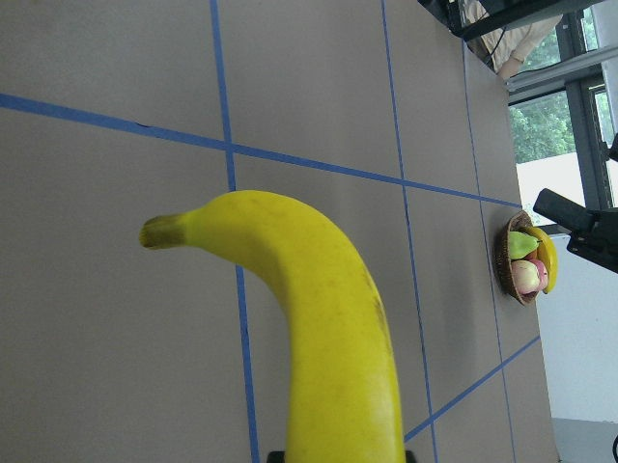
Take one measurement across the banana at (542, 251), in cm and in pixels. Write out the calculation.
True size ≈ 16.6 cm
Edge pixels: (534, 226), (555, 286)
Apparent size = √((555 − 534)² + (286 − 226)²) = 64 px
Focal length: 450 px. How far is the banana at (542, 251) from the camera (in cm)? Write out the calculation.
Depth = focal length × true size ÷ apparent size = 450 × 16.6 ÷ 64 = 116.7 cm
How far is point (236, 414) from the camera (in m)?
0.433
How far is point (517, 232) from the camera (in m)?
1.144
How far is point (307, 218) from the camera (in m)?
0.133
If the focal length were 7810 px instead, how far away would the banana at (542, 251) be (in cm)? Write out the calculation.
Depth = focal length × true size ÷ apparent size = 7810 × 16.6 ÷ 64 = 2025.7 cm
